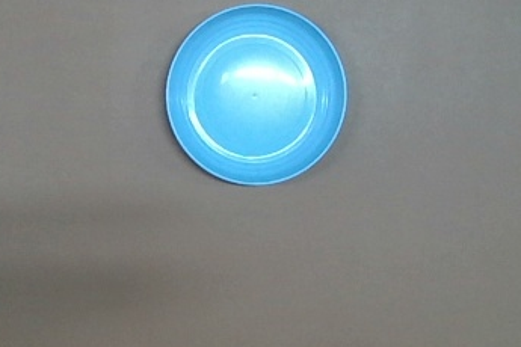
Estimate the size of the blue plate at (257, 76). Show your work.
True size ≈ 19.7 cm
Opposite edges: (166, 95), (346, 95)
Size in the image = 346 − 166 = 180 px
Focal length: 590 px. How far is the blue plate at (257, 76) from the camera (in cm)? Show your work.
Depth = focal length × true size / size in the image = 590 × 19.7 / 180 = 64.6 cm
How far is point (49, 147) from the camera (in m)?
0.668
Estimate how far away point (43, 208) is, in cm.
67.4
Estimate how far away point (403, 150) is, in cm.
66.8
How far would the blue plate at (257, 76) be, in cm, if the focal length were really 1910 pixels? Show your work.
Depth = focal length × true size / size in the image = 1910 × 19.7 / 180 = 209.0 cm
